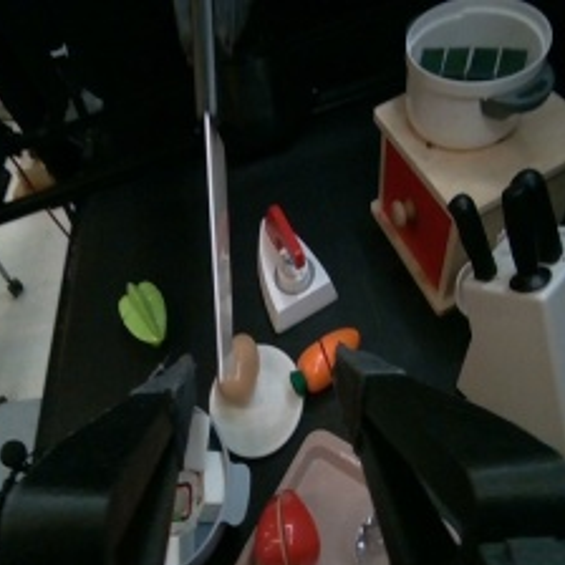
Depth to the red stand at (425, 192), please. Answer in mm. ~388 millimeters
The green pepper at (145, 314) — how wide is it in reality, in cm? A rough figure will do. ~6 centimeters
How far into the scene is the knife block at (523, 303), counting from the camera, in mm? ~274 millimeters
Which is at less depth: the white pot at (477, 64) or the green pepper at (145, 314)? the white pot
